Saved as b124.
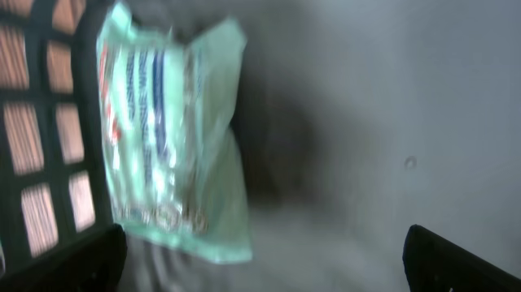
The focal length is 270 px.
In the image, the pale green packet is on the left.
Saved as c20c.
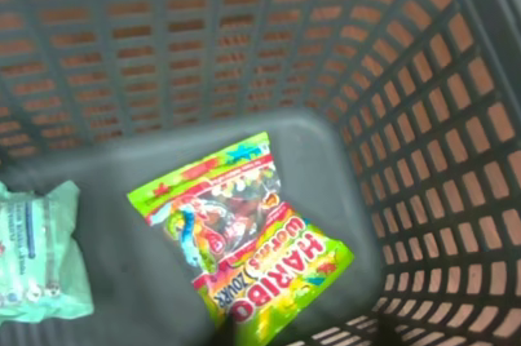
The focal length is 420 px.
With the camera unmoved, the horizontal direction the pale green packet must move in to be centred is right.
